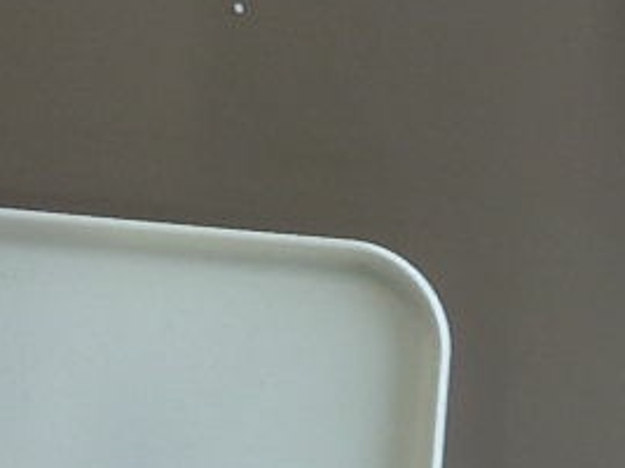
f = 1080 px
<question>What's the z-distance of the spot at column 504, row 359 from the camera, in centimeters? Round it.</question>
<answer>35</answer>
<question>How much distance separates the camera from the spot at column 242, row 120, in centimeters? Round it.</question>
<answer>37</answer>
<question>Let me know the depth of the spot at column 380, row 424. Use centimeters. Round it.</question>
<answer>36</answer>
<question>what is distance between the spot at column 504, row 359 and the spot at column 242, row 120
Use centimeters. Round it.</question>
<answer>12</answer>
